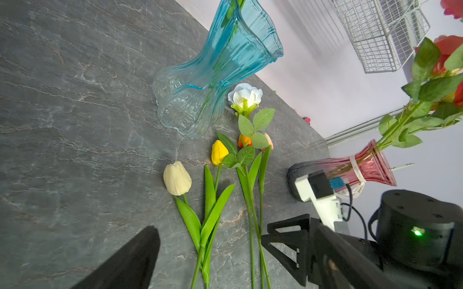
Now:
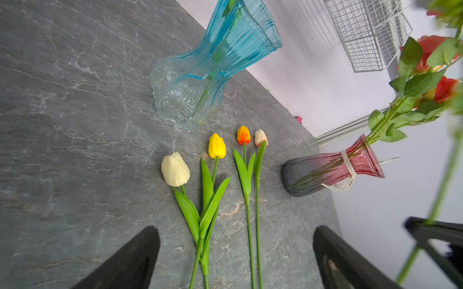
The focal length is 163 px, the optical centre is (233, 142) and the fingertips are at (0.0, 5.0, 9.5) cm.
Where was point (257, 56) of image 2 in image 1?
[257, 67]
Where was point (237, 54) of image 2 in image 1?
[237, 65]
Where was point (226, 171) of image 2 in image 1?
[230, 177]
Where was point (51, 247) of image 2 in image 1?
[57, 257]
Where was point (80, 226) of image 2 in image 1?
[84, 236]
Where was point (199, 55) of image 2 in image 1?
[200, 65]
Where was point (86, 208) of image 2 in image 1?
[90, 219]
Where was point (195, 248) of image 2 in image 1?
[196, 256]
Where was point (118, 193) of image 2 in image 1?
[121, 203]
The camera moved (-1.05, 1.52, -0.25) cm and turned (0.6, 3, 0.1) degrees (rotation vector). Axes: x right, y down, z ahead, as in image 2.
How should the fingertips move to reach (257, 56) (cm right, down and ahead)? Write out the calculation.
Match in image 1: (257, 67)
Lens distortion: small, but non-square pixels can throw off triangulation
Estimated depth ≈ 19.6 cm
Right of the camera ≈ 2.9 cm
Down from the camera ≈ -9.7 cm
From the fingertips = (right, down, depth) - fingertips = (2.9, -9.7, 19.6) - (0.0, 5.0, 9.5) = (2.9, -14.7, 10.1) cm
Would closing now pinch that exact spot? no
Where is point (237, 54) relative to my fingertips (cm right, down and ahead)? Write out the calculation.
Match in image 1: (237, 65)
Lens distortion: small, but non-square pixels can throw off triangulation
Estimated depth ≈ 19.5 cm
Right of the camera ≈ 0.5 cm
Down from the camera ≈ -9.9 cm
From the fingertips = (right, down, depth) - fingertips = (0.5, -9.9, 19.5) - (0.0, 5.0, 9.5) = (0.5, -14.9, 10.0) cm
Would closing now pinch that exact spot? no
